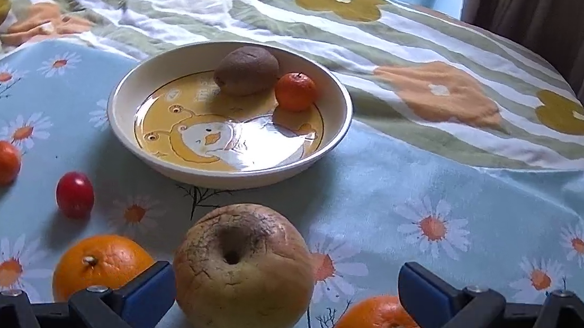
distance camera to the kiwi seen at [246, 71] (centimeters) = 34.2
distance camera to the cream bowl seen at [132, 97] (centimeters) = 32.4
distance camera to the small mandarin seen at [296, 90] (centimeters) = 33.9
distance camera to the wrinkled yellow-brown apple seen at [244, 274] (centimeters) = 17.1
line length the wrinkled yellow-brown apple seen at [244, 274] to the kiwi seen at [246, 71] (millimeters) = 218
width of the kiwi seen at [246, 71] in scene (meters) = 0.062
